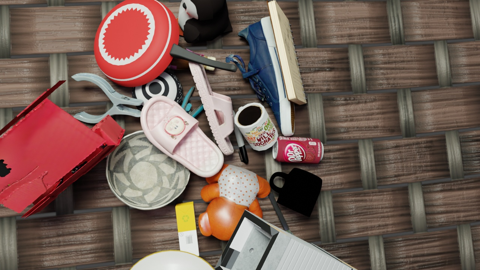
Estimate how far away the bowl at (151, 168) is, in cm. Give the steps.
Edges: (115, 149), (174, 200)
Real size across the line of sight ≈ 17.6 cm
Size in the image = √((174 - 115)² + (200 - 149)²) = 78 px
Focal length ≈ 340 px
Depth = focal length · real size / size in the image = 340 · 17.6 / 78 = 76.7 cm
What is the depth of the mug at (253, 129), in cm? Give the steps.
Edges: (244, 105), (268, 148)
Real size across the line of sight ≈ 11.8 cm
Size in the image = √((268 - 244)² + (148 - 105)²) = 49 px
Depth = focal length · real size / size in the image = 340 · 11.8 / 49 = 81.9 cm
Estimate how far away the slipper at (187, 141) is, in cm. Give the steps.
Edges: (143, 105), (220, 170)
Real size across the line of sight ≈ 22.2 cm
Size in the image = √((220 - 143)² + (170 - 105)²) = 101 px
Depth = focal length · real size / size in the image = 340 · 22.2 / 101 = 74.7 cm
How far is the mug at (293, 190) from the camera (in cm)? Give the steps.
Edges: (270, 177), (317, 198)
Real size across the line of sight ≈ 12.4 cm
Size in the image = √((317 - 270)² + (198 - 177)²) = 51 px
Depth = focal length · real size / size in the image = 340 · 12.4 / 51 = 82.7 cm
